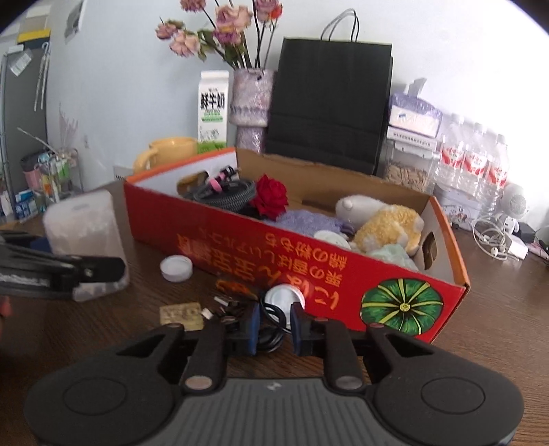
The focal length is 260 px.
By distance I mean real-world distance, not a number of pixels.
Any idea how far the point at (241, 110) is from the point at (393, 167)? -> about 0.365 meters
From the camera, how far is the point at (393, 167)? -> about 0.451 meters
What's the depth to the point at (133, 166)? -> about 0.367 meters
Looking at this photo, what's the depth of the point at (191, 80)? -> about 0.693 meters
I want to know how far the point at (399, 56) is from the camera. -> about 0.415 meters
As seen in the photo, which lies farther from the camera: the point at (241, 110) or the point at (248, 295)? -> the point at (241, 110)
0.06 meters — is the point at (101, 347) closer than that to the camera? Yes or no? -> no
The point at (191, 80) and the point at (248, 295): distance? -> about 0.822 meters
